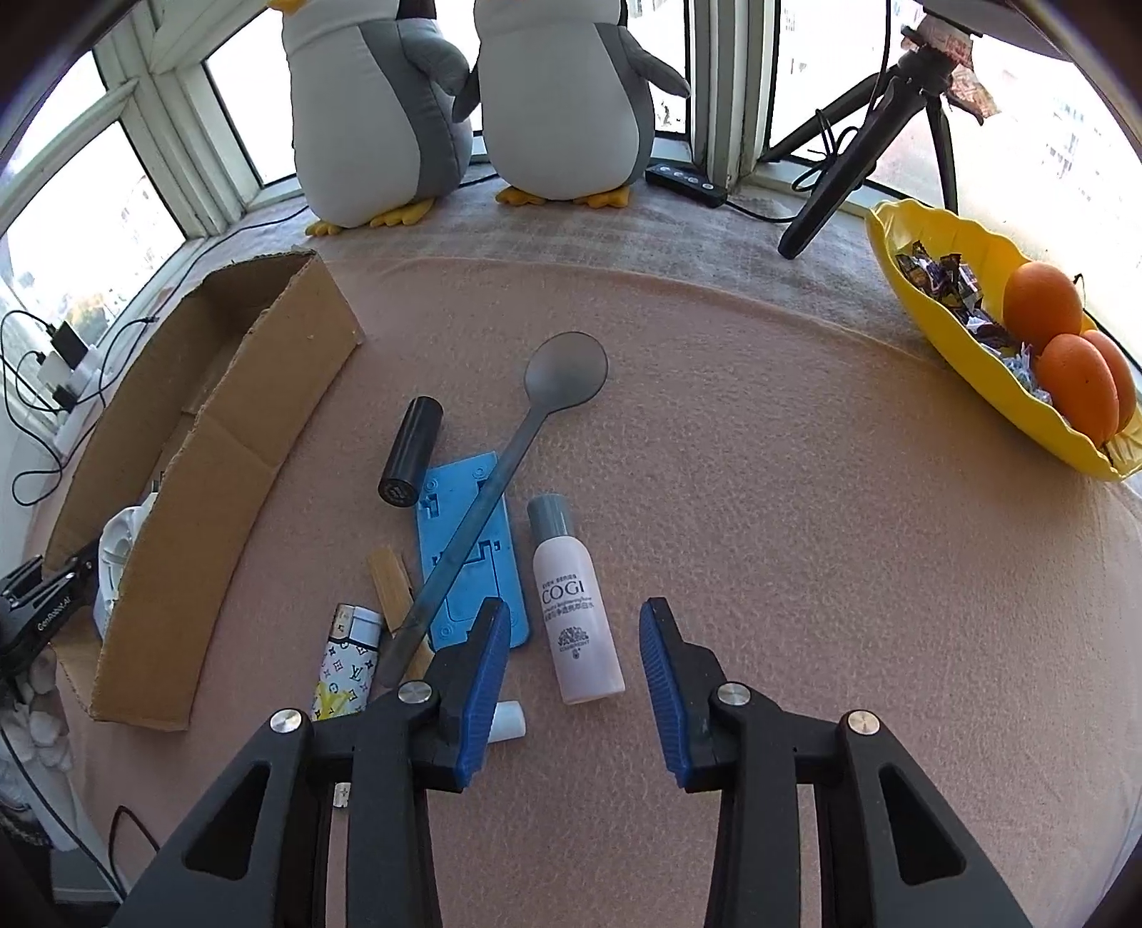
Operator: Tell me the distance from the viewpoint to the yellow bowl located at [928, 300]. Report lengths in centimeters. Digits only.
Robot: 14.2
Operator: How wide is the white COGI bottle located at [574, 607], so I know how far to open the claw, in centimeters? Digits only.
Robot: 1.9
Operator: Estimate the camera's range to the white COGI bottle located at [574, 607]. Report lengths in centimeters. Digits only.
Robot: 13.3
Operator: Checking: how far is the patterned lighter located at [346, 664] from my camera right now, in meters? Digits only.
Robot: 0.140
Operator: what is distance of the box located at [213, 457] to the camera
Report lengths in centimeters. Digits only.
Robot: 14.5
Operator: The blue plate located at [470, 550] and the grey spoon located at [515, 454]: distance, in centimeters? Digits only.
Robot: 4.1
